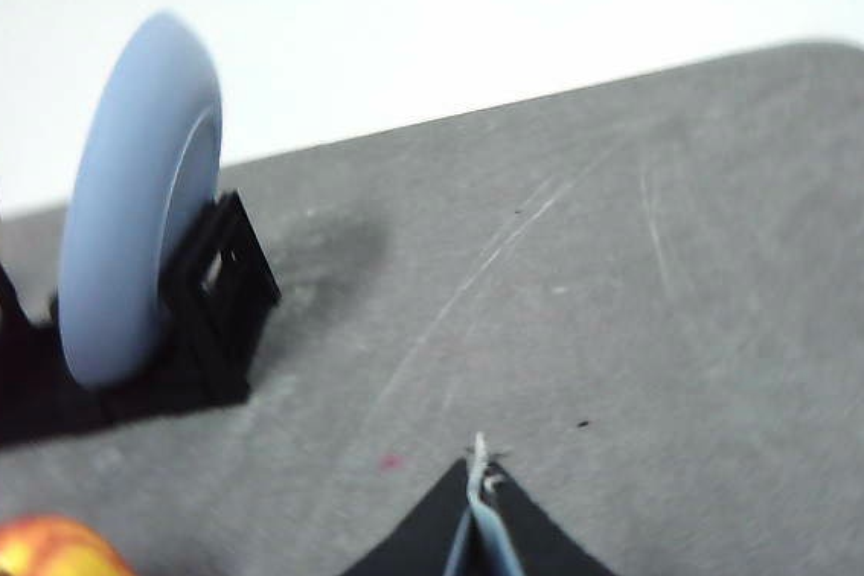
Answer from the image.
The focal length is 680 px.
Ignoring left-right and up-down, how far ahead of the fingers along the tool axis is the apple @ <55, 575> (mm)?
58 mm

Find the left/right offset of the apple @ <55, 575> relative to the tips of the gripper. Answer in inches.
Left: 5.1 in

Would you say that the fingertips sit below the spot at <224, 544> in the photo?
No

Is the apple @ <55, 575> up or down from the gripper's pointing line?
Down

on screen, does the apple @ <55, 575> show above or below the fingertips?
Below

